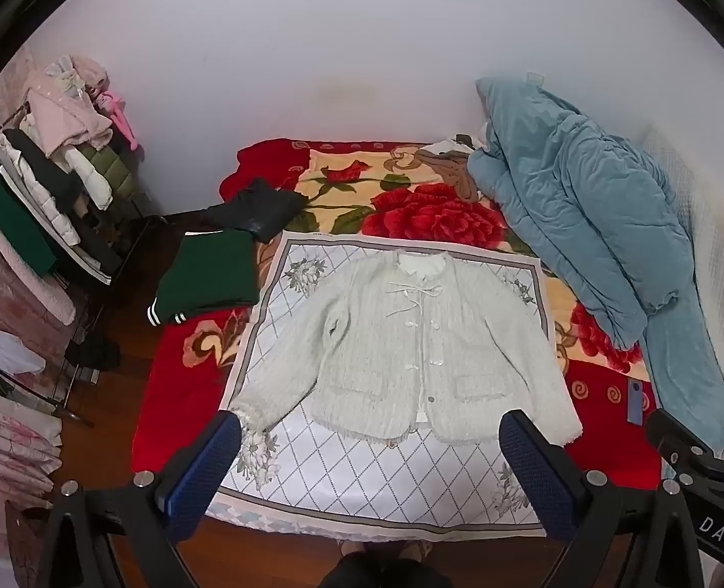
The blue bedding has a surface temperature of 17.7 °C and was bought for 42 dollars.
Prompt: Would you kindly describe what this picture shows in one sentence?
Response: A fluffy white jacket is spread out on a patterned cloth over a red floral blanket, with a folded green garment, blue bedding and a rack of hanging clothes nearby, and two dark gripper arms at the bottom of the view.

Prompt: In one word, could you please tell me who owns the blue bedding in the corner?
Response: Unknown

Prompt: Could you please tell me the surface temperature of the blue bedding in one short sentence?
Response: The surface temperature of the blue bedding is 17.7 °C.

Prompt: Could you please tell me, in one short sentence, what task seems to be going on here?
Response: It looks like clothes are being laid out and folded.

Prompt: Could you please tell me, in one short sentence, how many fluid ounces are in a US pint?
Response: There are 16 US fluid ounces in a US pint.

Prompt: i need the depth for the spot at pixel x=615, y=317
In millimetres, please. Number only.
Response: 702

